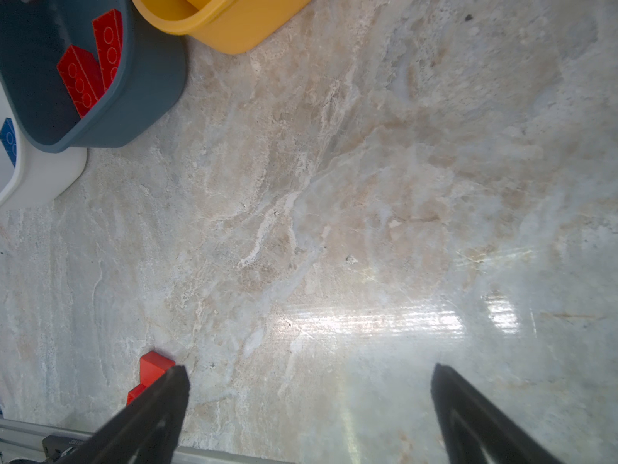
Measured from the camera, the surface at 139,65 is 19 centimetres away.
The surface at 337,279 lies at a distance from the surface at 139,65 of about 21 centimetres.
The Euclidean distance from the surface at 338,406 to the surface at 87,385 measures 38 centimetres.
